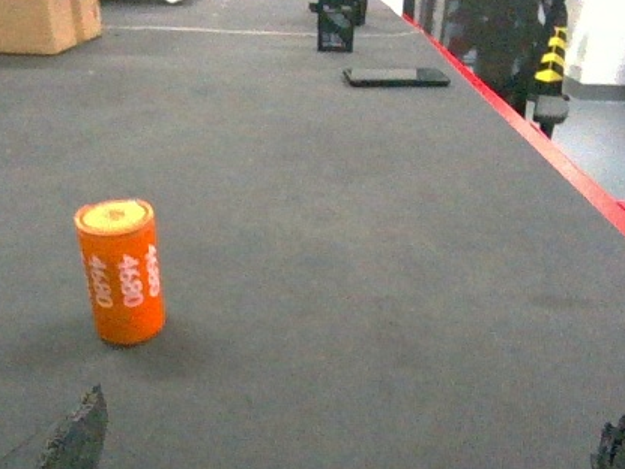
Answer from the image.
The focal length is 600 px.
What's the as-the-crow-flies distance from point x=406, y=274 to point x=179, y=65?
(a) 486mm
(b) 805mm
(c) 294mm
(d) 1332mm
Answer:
b
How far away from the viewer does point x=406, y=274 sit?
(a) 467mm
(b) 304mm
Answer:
a
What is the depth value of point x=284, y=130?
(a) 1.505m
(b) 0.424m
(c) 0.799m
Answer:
c
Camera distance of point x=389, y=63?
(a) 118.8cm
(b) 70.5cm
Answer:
a
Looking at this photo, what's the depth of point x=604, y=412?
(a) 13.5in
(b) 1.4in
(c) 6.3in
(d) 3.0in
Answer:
a
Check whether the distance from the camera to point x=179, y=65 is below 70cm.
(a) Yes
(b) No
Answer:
b
